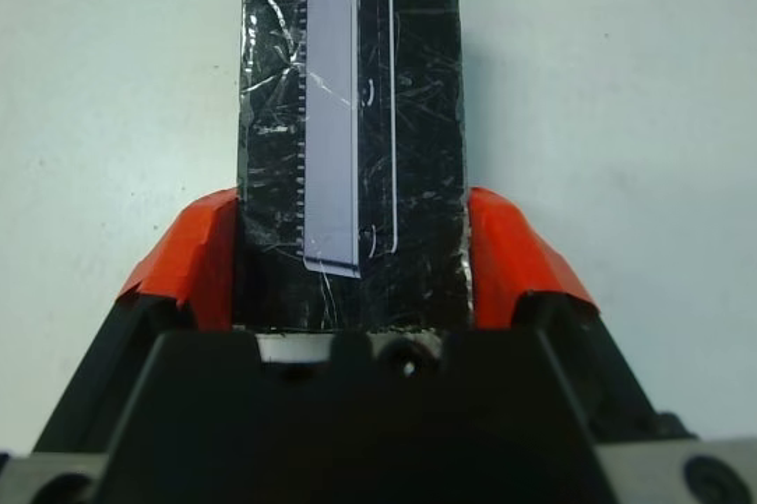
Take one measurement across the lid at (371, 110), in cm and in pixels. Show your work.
Actual size ≈ 5.8 cm
Edges: (240, 113), (461, 109)
Size in pixels = √((461 - 240)² + (113 - 109)²) = 221 px
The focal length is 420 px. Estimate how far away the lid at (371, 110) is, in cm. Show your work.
Distance = focal length · actual size / size in pixels = 420 · 5.8 / 221 = 11.0 cm
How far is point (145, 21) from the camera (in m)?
0.156
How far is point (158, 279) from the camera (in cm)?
8.2
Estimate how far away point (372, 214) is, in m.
0.106
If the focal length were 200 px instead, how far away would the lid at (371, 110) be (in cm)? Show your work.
Distance = focal length · actual size / size in pixels = 200 · 5.8 / 221 = 5.2 cm
